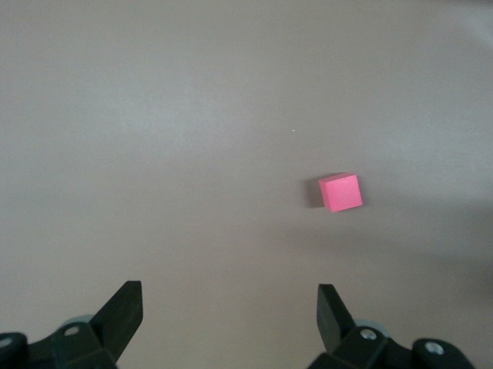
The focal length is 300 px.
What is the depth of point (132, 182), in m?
0.635
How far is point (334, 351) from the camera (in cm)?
9.4
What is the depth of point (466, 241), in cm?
61.8
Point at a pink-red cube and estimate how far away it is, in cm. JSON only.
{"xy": [341, 194], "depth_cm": 56.0}
